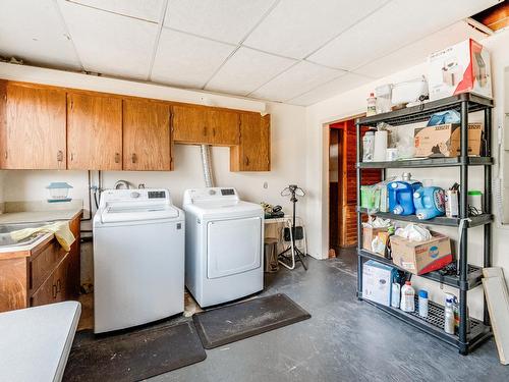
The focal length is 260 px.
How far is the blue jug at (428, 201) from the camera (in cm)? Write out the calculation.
Opposite edges: (428, 186), (428, 219)
True size: about 27.4 cm
Size in pixels = 219 - 186 = 33 px
Depth = focal length * true size / size in pixels = 260 * 27.4 / 33 = 215.9 cm
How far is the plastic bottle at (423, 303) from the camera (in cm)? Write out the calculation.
Opposite edges: (423, 289), (423, 317)
True size: about 24.9 cm
Size in pixels = 317 - 289 = 28 px
Depth = focal length * true size / size in pixels = 260 * 24.9 / 28 = 231.2 cm
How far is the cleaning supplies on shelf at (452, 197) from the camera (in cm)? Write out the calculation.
Opposite edges: (454, 183), (454, 217)
True size: about 26.3 cm
Size in pixels = 217 - 183 = 34 px
Depth = focal length * true size / size in pixels = 260 * 26.3 / 34 = 201.1 cm
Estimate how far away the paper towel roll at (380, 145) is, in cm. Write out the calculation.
Opposite edges: (381, 130), (380, 161)
True size: about 31.1 cm
Size in pixels = sqrt((381 - 380)^2 + (161 - 130)^2) = 31 px
Depth = focal length * true size / size in pixels = 260 * 31.1 / 31 = 260.8 cm
